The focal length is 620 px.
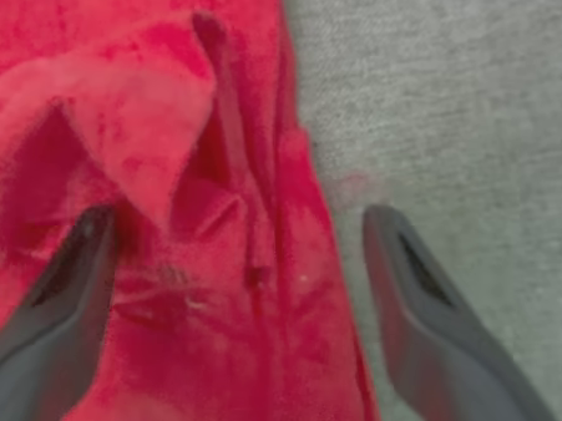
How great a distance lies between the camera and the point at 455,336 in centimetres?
8.0

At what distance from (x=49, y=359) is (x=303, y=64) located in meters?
0.074

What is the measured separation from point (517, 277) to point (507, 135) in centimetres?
2.7

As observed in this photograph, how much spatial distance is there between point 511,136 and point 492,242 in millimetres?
20

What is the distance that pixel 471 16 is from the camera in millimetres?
120

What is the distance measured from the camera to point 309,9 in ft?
0.400

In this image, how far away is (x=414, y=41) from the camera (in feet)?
0.396

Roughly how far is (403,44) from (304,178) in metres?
0.033

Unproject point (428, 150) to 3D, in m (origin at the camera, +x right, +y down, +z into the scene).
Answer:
(0.028, -0.012, 0.120)

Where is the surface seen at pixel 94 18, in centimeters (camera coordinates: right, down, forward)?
(-3.5, -3.6, 11.2)

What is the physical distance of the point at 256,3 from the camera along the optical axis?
0.374ft

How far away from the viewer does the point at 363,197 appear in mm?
120

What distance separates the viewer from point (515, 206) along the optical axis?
0.391 ft

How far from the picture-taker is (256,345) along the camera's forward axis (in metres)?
0.115

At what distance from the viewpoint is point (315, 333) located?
114 millimetres

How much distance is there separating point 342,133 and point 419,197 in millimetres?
19

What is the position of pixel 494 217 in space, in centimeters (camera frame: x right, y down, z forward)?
(4.0, 0.1, 11.9)
